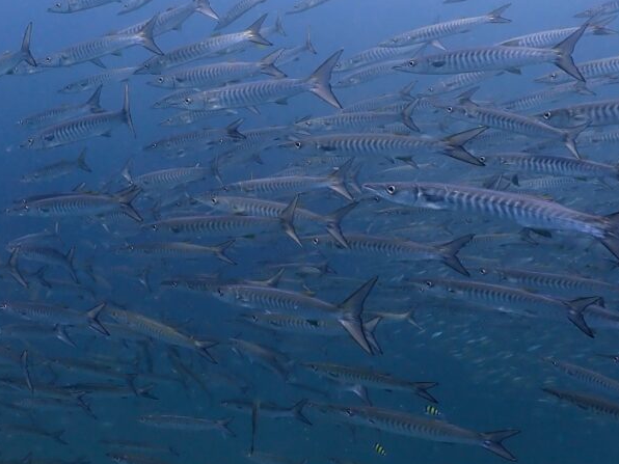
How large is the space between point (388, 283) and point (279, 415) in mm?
2870

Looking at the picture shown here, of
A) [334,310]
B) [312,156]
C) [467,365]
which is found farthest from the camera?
[467,365]

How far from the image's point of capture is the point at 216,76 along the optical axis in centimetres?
685

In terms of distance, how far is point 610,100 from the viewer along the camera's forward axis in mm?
5651

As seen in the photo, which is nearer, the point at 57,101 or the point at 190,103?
the point at 190,103

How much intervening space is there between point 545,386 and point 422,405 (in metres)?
8.96

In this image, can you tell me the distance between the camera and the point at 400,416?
19.2 ft

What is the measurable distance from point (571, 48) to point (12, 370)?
292 inches

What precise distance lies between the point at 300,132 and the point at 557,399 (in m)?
3.63

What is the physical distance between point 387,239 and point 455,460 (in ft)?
49.5

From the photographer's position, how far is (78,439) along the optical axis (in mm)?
16166

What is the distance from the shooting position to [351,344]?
59.5ft

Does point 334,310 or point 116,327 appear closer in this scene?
point 334,310

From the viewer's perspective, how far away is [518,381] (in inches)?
510

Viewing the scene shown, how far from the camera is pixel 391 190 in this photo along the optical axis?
14.8 ft

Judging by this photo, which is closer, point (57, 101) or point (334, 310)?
point (334, 310)

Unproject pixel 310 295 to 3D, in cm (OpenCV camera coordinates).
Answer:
(-1, 55, 548)

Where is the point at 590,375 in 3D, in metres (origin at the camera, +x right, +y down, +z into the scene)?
(2.66, 1.37, 6.39)

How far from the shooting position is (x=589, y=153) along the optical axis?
17862mm

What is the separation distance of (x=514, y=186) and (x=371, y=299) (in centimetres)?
297

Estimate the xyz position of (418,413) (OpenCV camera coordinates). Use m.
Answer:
(0.98, 1.68, 5.95)

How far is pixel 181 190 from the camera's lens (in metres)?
9.14

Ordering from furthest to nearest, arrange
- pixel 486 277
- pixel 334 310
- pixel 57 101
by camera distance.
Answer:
pixel 57 101
pixel 486 277
pixel 334 310
